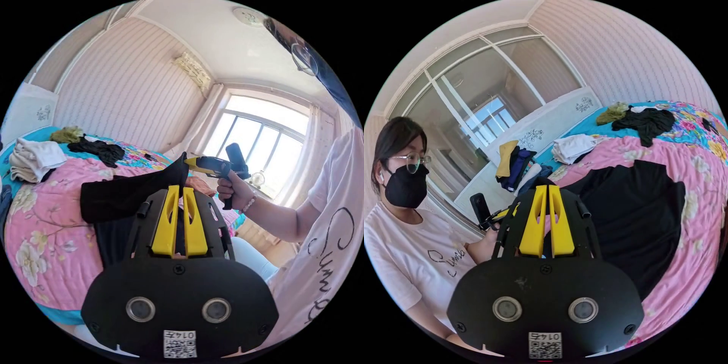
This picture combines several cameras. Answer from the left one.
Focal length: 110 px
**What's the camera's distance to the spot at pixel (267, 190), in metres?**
1.447 metres from the camera.

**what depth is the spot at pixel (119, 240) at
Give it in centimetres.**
Depth: 27.7 centimetres.

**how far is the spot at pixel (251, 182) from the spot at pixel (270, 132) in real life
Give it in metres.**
I'd say 1.097 metres.

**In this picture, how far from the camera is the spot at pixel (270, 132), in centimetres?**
147.9 centimetres.

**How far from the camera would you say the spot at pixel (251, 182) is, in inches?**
I'd say 63.4 inches.

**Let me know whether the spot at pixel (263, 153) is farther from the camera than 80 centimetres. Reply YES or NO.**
YES.

